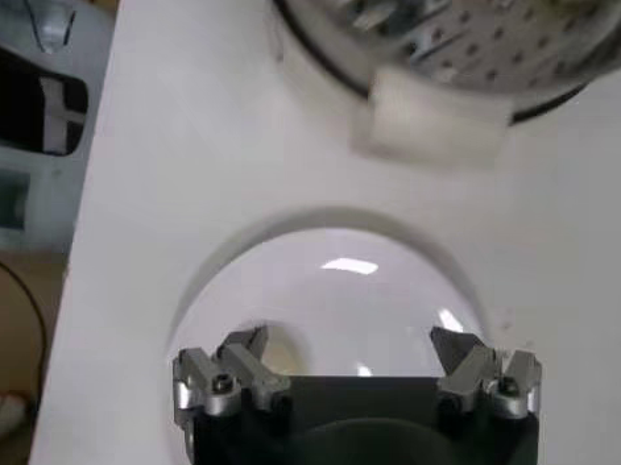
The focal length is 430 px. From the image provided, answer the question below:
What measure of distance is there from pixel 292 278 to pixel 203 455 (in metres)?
0.293

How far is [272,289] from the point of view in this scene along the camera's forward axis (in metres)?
0.422

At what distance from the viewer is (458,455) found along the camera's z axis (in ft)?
0.402

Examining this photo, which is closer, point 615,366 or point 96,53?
point 615,366

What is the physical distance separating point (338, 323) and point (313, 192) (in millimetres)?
133

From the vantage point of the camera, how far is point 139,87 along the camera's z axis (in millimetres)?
440

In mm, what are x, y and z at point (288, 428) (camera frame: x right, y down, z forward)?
(-7, 63, 138)

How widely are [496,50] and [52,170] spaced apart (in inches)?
35.96

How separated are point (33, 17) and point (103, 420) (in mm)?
965

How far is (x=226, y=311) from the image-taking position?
1.358 ft

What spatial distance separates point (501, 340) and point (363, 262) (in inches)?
6.65

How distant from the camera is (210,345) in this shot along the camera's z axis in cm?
41.3

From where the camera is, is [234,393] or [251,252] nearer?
[234,393]

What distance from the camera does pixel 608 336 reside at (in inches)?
17.49

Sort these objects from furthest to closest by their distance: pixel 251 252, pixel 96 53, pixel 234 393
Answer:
pixel 96 53 → pixel 251 252 → pixel 234 393

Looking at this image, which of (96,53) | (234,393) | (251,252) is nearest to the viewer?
(234,393)

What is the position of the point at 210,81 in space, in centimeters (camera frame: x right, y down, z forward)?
(-10.1, -15.4, 44.3)

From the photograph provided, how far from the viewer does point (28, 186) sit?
925mm

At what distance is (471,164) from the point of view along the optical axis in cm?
44.9

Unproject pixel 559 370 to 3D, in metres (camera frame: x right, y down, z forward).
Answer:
(0.263, 0.146, 0.440)

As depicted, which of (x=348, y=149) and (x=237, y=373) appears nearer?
(x=237, y=373)

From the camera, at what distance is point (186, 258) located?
1.407 feet

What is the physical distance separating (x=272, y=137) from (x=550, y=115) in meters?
0.303
